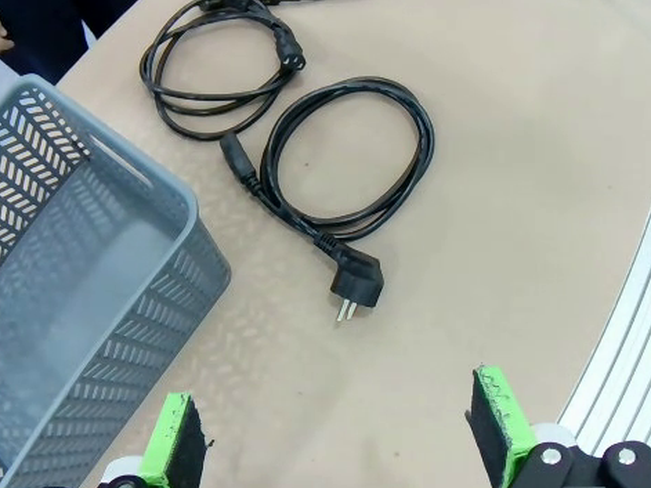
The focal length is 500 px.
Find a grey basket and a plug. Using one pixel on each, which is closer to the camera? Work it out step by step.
Grey basket: at (61, 267), depth: about 40.6 cm
Plug: at (358, 281), depth: about 35.5 cm
Compare the depths: 35.5 < 40.6
Closer to the camera: plug
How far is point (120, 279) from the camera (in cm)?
39.9
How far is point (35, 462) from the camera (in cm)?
25.3
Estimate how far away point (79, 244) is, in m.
0.413
